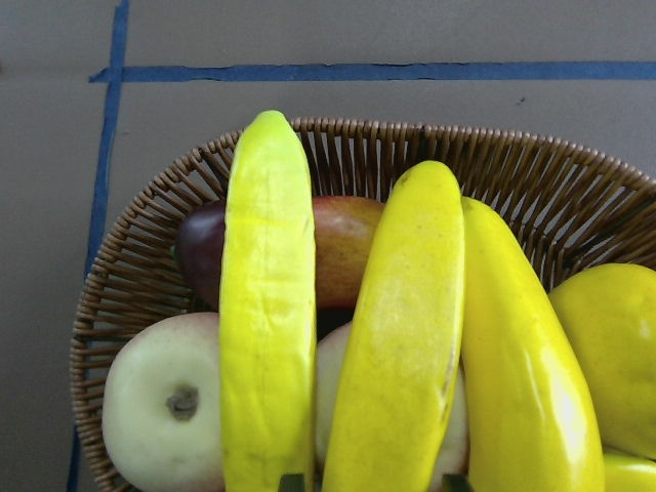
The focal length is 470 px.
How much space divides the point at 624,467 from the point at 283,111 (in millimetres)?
237

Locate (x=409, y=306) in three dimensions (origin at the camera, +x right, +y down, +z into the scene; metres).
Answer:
(0.027, 0.021, 0.158)

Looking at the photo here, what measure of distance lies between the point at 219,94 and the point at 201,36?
4.0 centimetres

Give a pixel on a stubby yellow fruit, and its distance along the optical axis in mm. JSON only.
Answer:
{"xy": [616, 347], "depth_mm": 174}

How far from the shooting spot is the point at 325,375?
17.7 cm

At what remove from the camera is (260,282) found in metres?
0.16

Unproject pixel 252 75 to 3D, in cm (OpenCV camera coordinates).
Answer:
(-4.6, -10.2, 28.4)

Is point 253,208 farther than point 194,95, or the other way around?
point 194,95

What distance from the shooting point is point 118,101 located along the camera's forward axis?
295 mm

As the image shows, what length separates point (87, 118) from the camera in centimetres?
29.7

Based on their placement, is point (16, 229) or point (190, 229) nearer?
point (190, 229)

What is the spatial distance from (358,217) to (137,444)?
0.13m

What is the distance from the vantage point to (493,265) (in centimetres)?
17.9

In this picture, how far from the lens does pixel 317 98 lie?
0.28m

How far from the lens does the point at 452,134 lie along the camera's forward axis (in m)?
0.22

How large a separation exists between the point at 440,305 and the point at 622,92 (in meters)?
0.19

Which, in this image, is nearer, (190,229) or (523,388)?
(523,388)

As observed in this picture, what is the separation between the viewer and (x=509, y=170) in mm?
227
